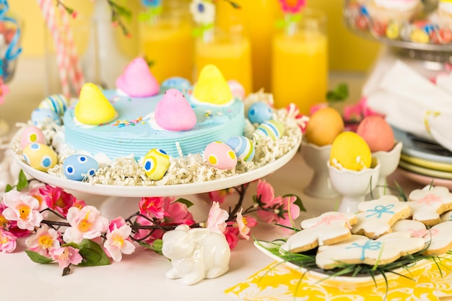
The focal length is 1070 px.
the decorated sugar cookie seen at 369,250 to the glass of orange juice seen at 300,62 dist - 481 mm
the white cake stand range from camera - 1076 mm
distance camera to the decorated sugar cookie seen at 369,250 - 1029 mm
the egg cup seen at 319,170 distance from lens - 1281 mm
